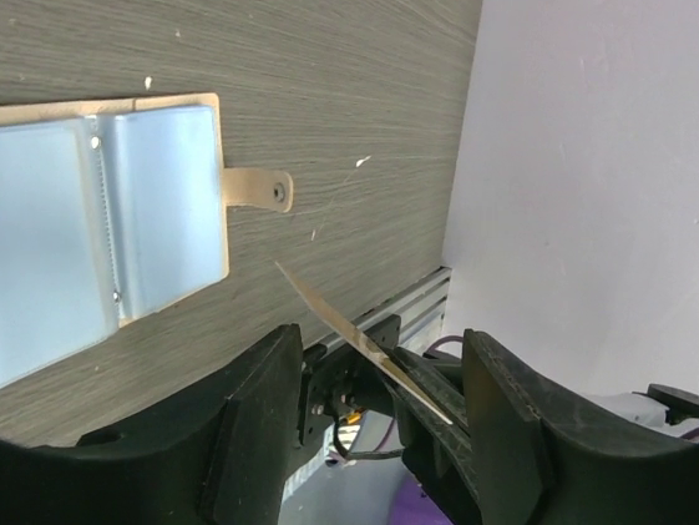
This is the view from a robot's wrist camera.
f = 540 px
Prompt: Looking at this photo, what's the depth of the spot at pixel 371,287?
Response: I'd estimate 0.544 m.

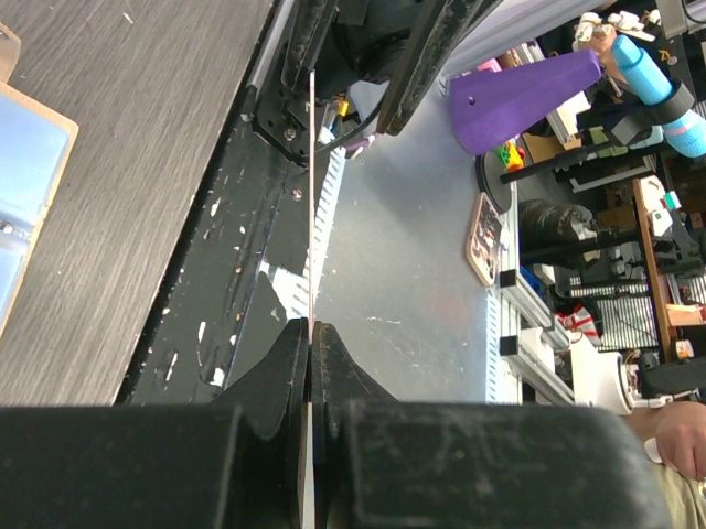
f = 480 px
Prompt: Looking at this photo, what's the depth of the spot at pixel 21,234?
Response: I'd estimate 0.234 m.

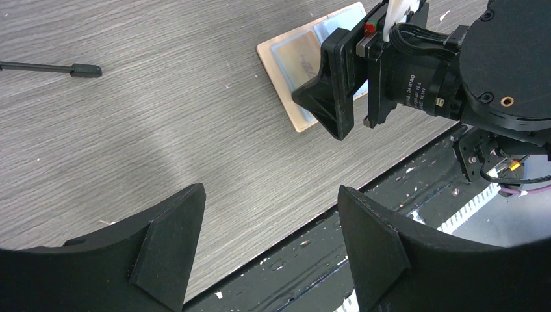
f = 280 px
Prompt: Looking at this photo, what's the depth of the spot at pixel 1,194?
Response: I'd estimate 0.221 m.

